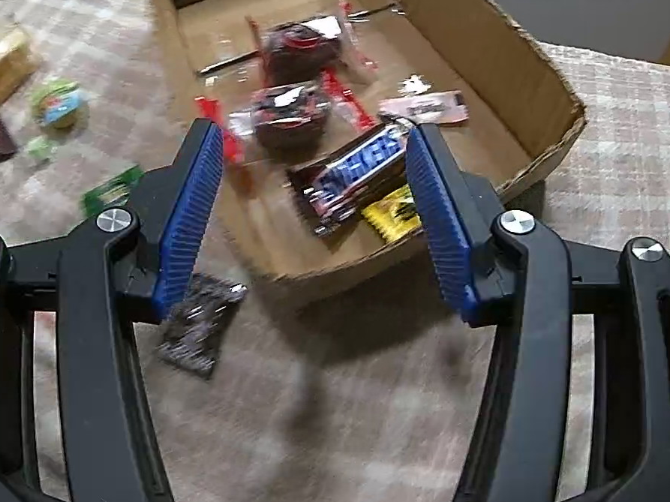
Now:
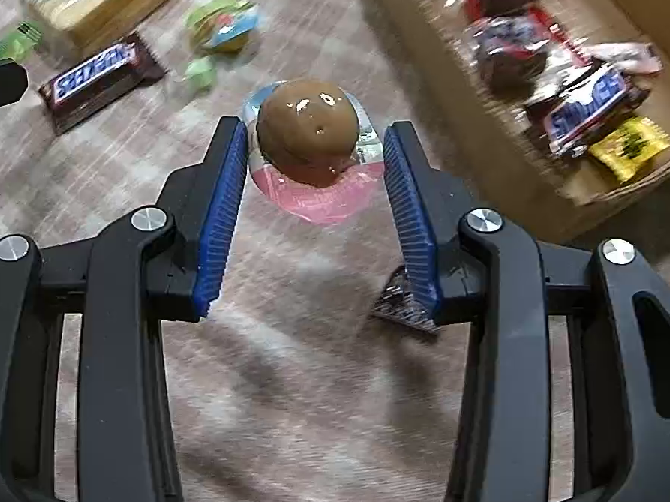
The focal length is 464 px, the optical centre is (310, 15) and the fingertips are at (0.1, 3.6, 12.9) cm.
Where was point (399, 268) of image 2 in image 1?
[178, 315]
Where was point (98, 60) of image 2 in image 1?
out of view
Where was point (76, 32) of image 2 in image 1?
out of view
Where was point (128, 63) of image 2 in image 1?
out of view
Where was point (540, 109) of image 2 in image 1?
[306, 175]
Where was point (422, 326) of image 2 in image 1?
[193, 365]
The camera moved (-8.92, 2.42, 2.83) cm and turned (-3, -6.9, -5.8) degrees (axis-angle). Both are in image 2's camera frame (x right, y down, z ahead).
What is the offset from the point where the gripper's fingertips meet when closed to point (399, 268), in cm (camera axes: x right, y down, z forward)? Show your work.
Same point in image 1: (178, 315)
Lens distortion: too large to triangulate
Depth ≈ 16.2 cm
Right of the camera ≈ 3.5 cm
Down from the camera ≈ 10.1 cm
Offset = (right, down, depth) - fingertips = (3.5, 10.1, 16.2) - (0.1, 3.6, 12.9) = (3.4, 6.5, 3.3) cm
Would closing now pinch that exact spot? no
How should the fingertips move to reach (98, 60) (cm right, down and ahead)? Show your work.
Same point in image 1: out of view, so can't triangulate
Depth ≈ 24.1 cm
Right of the camera ≈ -11.9 cm
Down from the camera ≈ 2.5 cm
Offset = (right, down, depth) - fingertips = (-11.9, 2.5, 24.1) - (0.1, 3.6, 12.9) = (-12.0, -1.1, 11.2) cm
Would closing now pinch that exact spot? no
